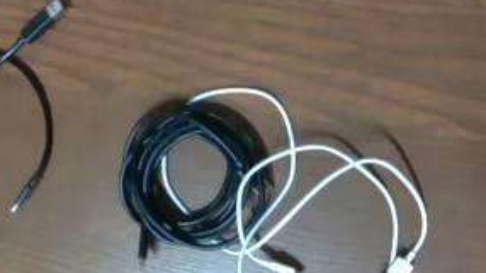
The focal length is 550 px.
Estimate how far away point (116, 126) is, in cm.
42.3
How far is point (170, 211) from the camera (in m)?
0.41
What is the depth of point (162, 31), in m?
0.41
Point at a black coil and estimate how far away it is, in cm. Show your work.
Pixel: (203, 121)
Opposite edges: (184, 105), (203, 248)
Apparent size = sqrt((203 - 184)**2 + (248 - 105)**2) = 144 px
Physical size ~ 10.5 cm
Depth = focal length * physical size / apparent size = 550 * 10.5 / 144 = 40.1 cm
